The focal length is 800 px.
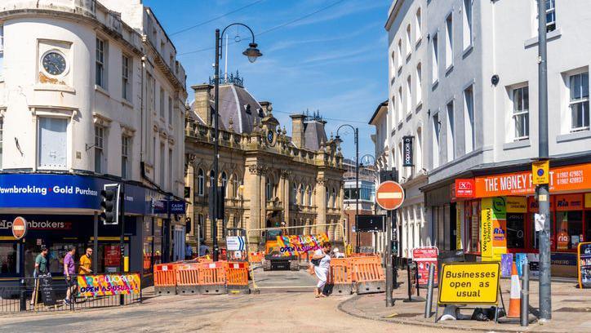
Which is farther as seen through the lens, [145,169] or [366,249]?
[366,249]

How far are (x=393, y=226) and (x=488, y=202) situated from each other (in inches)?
277

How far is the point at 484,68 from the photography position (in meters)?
25.4

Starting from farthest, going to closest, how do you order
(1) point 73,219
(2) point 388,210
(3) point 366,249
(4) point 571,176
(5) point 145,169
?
(3) point 366,249
(5) point 145,169
(1) point 73,219
(4) point 571,176
(2) point 388,210

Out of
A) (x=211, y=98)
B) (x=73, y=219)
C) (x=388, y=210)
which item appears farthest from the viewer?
(x=211, y=98)

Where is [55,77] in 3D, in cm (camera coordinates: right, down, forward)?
(-743, -277, 2489)

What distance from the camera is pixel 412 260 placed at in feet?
77.4

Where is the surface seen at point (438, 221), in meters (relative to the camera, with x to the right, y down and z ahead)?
(6.07, 2.33, 34.00)

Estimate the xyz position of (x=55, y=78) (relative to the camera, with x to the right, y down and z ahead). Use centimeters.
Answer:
(-742, -272, 2488)

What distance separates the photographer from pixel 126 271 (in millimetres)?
25094

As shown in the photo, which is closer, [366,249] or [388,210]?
[388,210]

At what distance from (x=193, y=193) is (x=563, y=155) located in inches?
1930

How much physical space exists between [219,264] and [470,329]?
13.6 metres

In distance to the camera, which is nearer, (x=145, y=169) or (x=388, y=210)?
(x=388, y=210)

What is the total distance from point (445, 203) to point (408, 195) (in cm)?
1144

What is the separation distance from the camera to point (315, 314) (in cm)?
1781

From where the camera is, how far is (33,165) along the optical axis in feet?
79.6

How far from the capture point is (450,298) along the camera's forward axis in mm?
14859

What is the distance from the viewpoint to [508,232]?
2541 cm

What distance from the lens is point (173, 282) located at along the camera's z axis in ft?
86.0

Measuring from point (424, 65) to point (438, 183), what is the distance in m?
6.29

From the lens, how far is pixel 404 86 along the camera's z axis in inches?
1635

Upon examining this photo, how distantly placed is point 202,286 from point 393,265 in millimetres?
6225
